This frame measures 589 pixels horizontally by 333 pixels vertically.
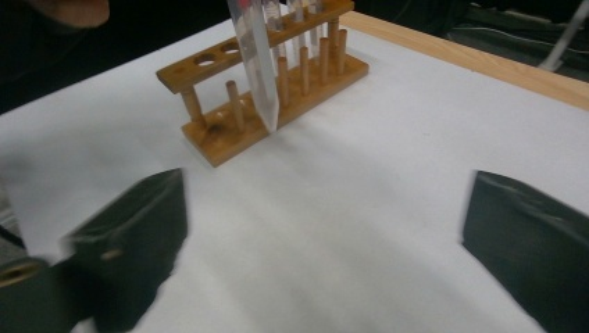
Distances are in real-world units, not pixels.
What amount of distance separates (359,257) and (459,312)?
75mm

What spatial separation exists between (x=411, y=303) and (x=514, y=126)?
0.764ft

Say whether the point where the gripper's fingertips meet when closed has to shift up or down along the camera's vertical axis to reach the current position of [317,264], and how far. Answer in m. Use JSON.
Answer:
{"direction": "down", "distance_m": 0.070}

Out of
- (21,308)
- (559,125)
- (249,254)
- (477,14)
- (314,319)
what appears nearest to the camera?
(21,308)

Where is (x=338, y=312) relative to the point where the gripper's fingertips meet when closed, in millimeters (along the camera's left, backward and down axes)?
(-22, -98, 96)

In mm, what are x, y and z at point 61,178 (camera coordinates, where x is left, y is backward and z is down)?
(242, -312, 13)

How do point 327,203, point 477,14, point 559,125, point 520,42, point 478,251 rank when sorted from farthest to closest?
1. point 477,14
2. point 520,42
3. point 559,125
4. point 327,203
5. point 478,251

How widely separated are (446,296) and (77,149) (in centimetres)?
39.4

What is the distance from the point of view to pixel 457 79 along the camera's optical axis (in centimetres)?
38.2

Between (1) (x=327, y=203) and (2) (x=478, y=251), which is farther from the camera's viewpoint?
(1) (x=327, y=203)

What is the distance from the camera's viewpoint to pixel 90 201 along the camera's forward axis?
289 mm

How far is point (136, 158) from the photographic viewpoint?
0.325m

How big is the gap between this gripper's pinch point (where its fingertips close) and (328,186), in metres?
0.174

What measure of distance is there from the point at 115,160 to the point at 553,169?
437mm

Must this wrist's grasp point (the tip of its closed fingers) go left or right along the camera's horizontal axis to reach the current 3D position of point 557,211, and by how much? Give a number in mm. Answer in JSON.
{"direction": "right", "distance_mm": 48}

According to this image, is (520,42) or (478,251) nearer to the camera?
(478,251)

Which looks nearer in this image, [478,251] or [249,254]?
[478,251]

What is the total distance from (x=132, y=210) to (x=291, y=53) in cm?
43.0

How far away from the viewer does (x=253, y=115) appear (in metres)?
0.335

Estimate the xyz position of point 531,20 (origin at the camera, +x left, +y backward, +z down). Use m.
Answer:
(-1.360, -1.718, -0.838)

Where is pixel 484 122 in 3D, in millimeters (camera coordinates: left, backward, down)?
(-207, -327, -47)

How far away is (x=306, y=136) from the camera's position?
331 millimetres

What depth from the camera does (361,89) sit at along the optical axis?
1.252 ft

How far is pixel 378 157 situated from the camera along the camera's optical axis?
30.5cm

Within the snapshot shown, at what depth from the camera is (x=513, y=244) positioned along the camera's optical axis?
7.0 centimetres

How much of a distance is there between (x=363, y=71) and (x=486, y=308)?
0.290 m

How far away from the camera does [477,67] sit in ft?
1.421
